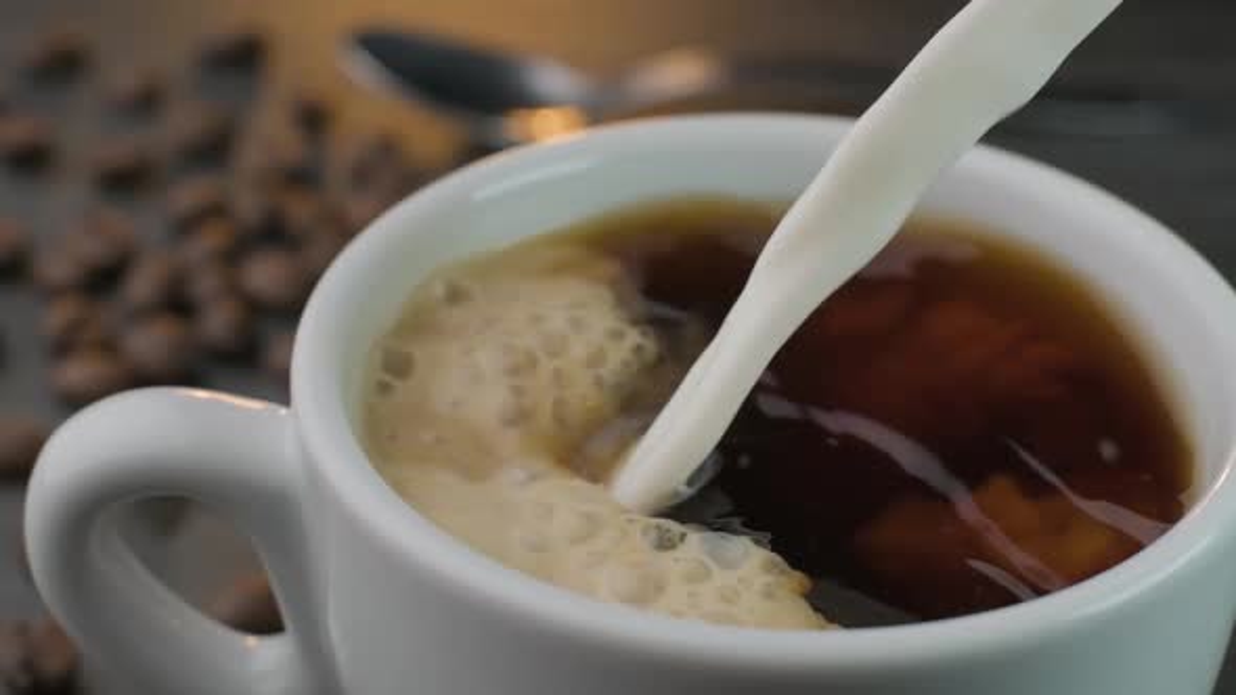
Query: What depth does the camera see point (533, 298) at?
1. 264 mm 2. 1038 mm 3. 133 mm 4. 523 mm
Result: 1.
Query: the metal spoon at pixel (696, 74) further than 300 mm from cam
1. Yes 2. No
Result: 1.
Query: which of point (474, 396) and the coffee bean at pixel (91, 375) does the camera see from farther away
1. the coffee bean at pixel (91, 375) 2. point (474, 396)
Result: 1.
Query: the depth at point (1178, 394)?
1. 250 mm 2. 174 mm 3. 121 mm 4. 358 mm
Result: 1.
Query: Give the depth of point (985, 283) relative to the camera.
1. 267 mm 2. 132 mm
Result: 1.
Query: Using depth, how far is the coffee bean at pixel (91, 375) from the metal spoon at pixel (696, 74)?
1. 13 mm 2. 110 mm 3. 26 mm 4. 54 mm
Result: 2.
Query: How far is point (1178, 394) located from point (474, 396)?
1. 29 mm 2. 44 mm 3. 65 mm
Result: 3.
